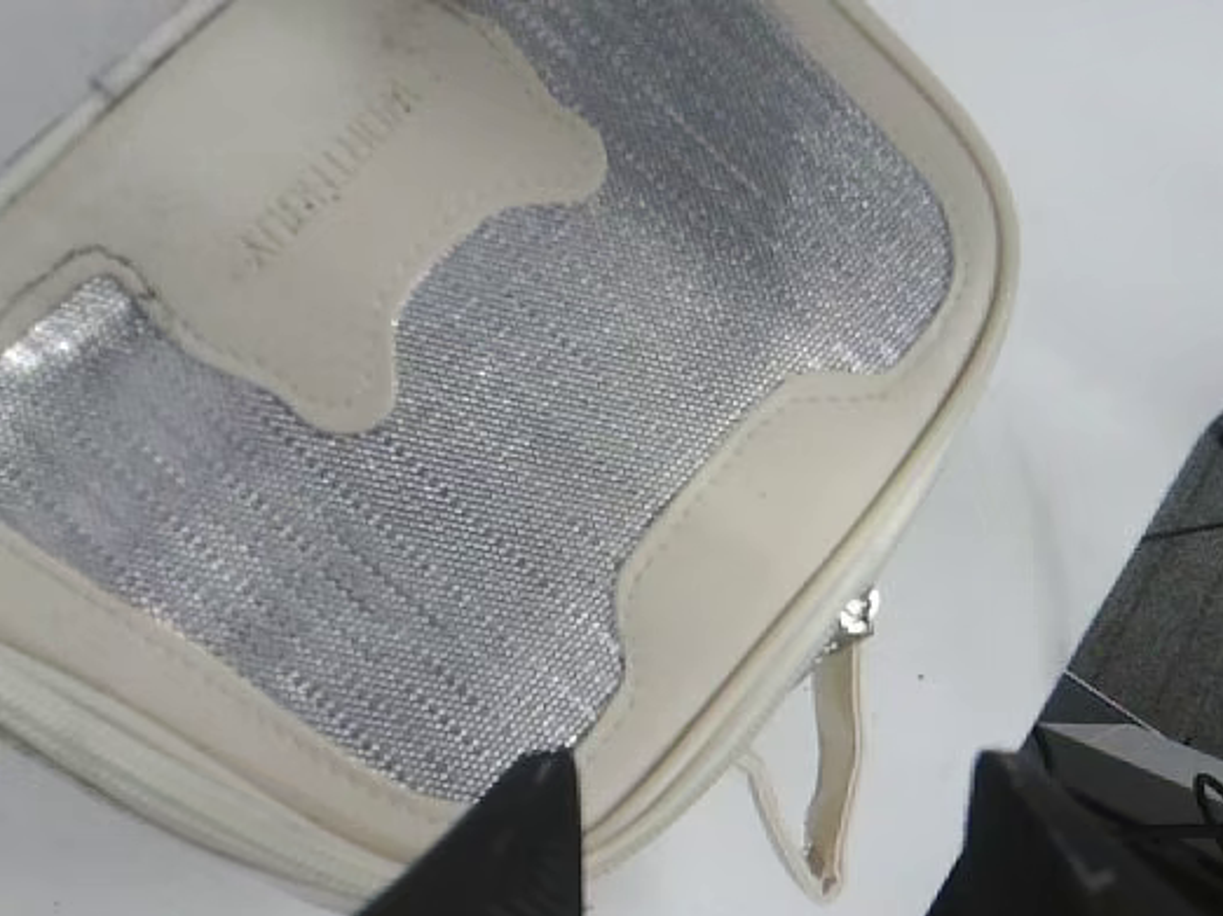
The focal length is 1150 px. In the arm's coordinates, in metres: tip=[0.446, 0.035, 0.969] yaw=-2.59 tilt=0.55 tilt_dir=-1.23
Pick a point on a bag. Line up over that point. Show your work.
Bag: pixel (490, 368)
Spot straight below the gripper: (718, 812)
Offset right in the picture: about -0.038 m
Offset up in the picture: about 0.070 m
Picture right, in the arm's axes = (cos(yaw), sin(yaw)) = (cos(-2.59), sin(-2.59)) = (-0.852, -0.524)
Picture up, in the arm's axes = (-sin(yaw), cos(yaw)) = (0.524, -0.852)
Move = offset right * picture right + offset up * picture up = -0.038 * (-0.852, -0.524) + 0.070 * (0.524, -0.852) = (0.069, -0.040) m
Target = tip + move = (0.446, 0.035) + (0.069, -0.040) = (0.515, -0.005) m
Distance to move = sqrt(0.069^2 + (-0.040)^2) = 0.080 m
Lined up before the move (within 0.02 m)? 0.080 >= 0.02, so no
